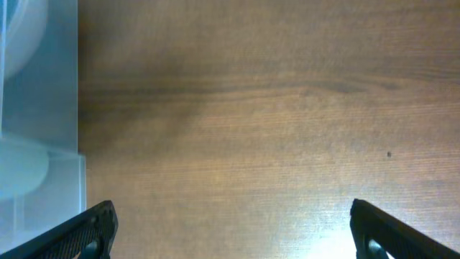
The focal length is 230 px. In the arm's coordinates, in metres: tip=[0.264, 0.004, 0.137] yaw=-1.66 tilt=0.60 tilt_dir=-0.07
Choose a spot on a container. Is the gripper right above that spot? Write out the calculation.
Container: pixel (42, 162)
Going straight down, the gripper lands at: (230, 186)
Offset right in the picture ≈ -0.158 m
Offset up in the picture ≈ 0.022 m
Picture right, in the arm's axes = (cos(yaw), sin(yaw)) = (cos(-1.66), sin(-1.66)) = (-0.089, -0.996)
Picture up, in the arm's axes = (-sin(yaw), cos(yaw)) = (0.996, -0.089)
Move = offset right * picture right + offset up * picture up = -0.158 * (-0.089, -0.996) + 0.022 * (0.996, -0.089) = (0.036, 0.155) m
Goal = tip + move = (0.264, 0.004) + (0.036, 0.155) = (0.300, 0.159) m
Distance to move = sqrt(0.036^2 + 0.155^2) = 0.159 m
Lined up (within 0.02 m)? 0.159 >= 0.02, so no
